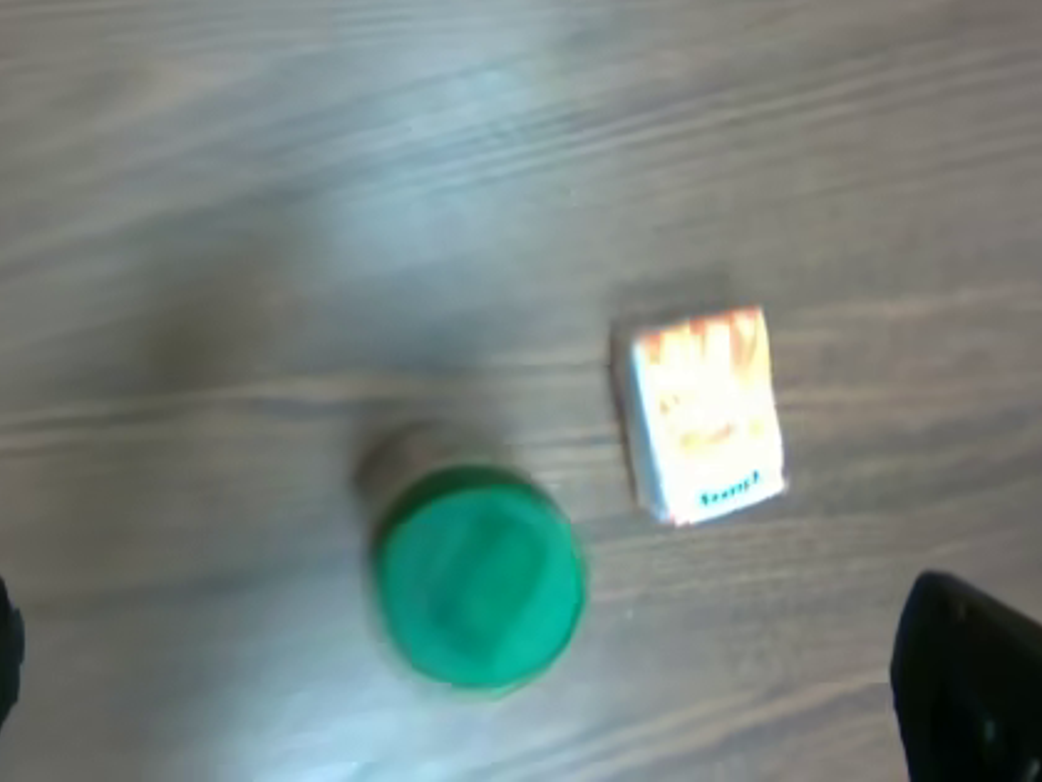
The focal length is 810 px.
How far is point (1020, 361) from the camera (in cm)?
34.2
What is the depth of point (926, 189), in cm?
32.8
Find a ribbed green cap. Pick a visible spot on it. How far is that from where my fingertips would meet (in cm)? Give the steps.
Where the fingertips would meet: pixel (407, 622), depth: about 9.5 cm
Ribbed green cap: pixel (480, 579), depth: about 23.6 cm
Ahead = object depth - fingertip depth = 23.6 - 9.5 = 14.1 cm
Right of the fingertips: about 2.0 cm
Down from the fingertips: about 3.7 cm
Distance = sqrt(ahead^2 + right^2 + down^2) = sqrt(14.1^2 + 2.0^2 + 3.7^2) = 14.7 cm
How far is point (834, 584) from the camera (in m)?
0.34
